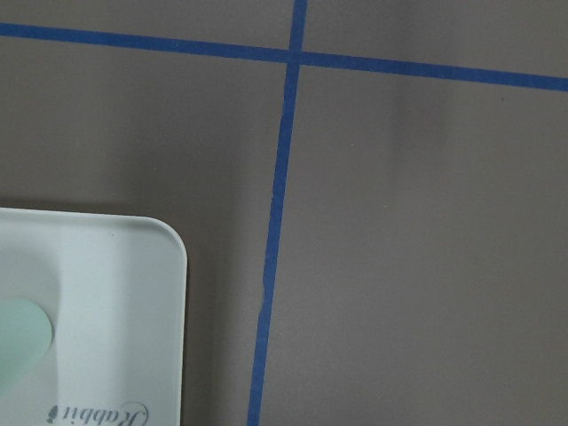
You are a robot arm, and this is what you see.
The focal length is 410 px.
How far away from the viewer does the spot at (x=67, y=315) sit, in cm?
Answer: It's 34.1cm away.
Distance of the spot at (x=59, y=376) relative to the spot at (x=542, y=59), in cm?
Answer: I get 47.0cm.
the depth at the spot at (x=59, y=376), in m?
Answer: The camera is 0.345m from the spot at (x=59, y=376).
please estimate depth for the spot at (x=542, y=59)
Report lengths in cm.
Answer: It's roughly 31.7cm from the lens.
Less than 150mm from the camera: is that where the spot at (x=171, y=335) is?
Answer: no
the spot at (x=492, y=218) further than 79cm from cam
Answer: no
